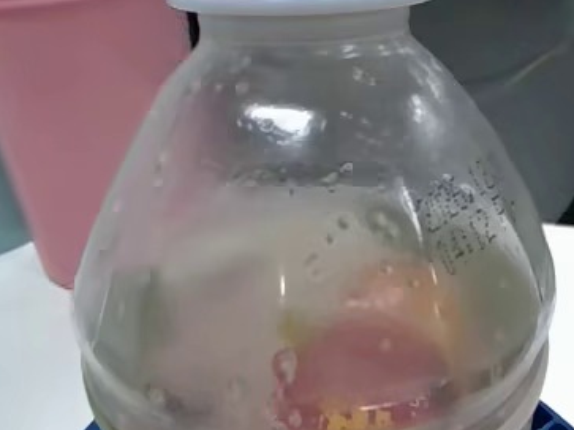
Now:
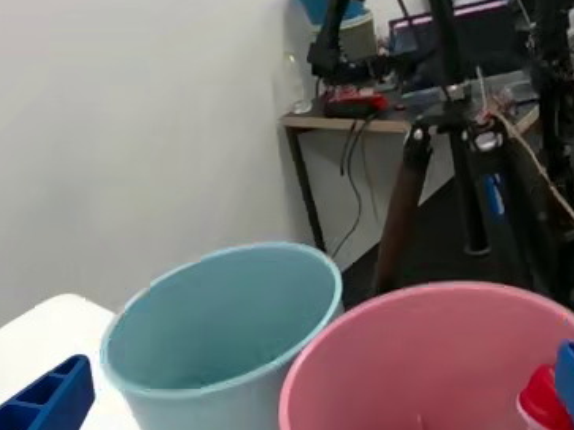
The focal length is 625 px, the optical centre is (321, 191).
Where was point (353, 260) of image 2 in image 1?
hidden
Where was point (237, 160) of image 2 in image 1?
out of view
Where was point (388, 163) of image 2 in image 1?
hidden
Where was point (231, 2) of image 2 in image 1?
out of view
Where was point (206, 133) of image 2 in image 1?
out of view
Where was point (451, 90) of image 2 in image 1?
out of view
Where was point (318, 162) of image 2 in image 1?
hidden
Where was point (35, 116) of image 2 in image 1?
out of view
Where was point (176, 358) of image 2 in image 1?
out of view
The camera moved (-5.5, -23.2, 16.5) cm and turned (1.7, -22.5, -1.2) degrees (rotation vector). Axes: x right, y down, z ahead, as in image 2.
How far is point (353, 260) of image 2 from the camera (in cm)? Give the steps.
In image 1: hidden, so can't triangulate
Depth ≈ 234.4 cm
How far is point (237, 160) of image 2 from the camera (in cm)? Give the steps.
In image 1: out of view, so can't triangulate
Depth ≈ 187.2 cm
